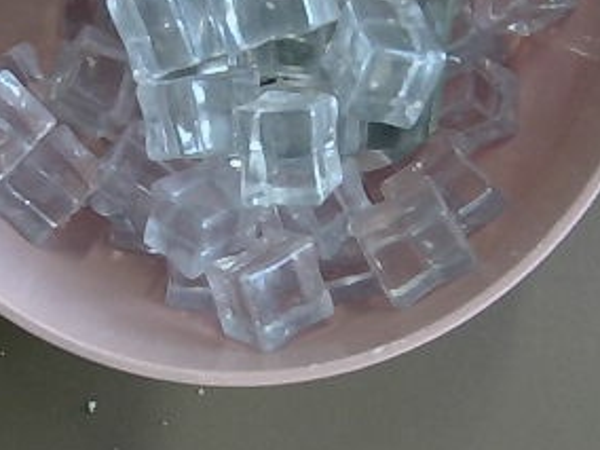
Query: Which one is farther, camera-wise: pixel <560, 229> or pixel <569, 394>?
(1) pixel <560, 229>
(2) pixel <569, 394>
Result: (2)
Query: Give me the depth of pixel <482, 115>.
(1) 2.702 metres
(2) 0.598 metres
(3) 1.271 metres
(4) 0.281 metres
Result: (4)
Query: Pixel <510, 127> — depth?
(1) 0.481 metres
(2) 0.097 metres
(3) 0.282 metres
(4) 0.165 metres
Result: (3)
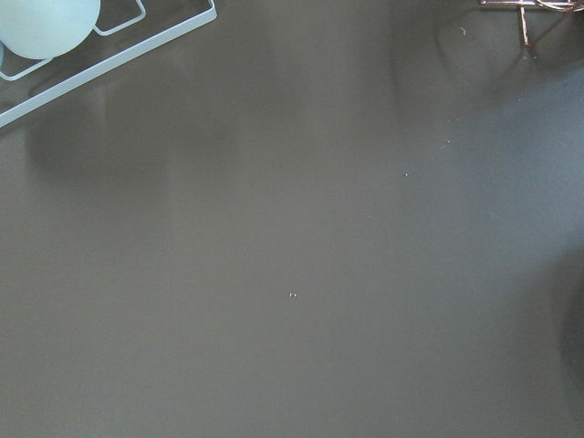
Query: Give me the depth of pixel <496, 84>.
(1) 0.382 metres
(2) 0.260 metres
Result: (1)
Query: Pixel <395, 122> — depth?
(1) 3.870 metres
(2) 0.815 metres
(3) 1.776 metres
(4) 0.374 metres
Result: (4)
